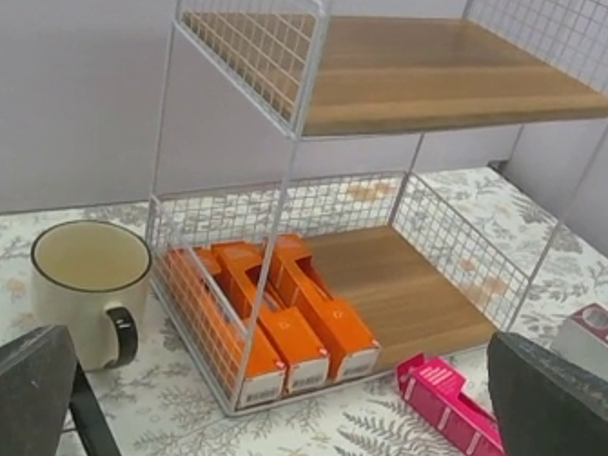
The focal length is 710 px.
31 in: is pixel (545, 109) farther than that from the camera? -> No
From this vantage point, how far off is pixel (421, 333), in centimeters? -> ~66.1 cm
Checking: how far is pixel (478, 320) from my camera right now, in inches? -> ~27.5 in
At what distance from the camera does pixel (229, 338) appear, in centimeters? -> ~53.2 cm
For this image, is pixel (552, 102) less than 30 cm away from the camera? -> No
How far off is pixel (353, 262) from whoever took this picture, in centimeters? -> ~73.3 cm
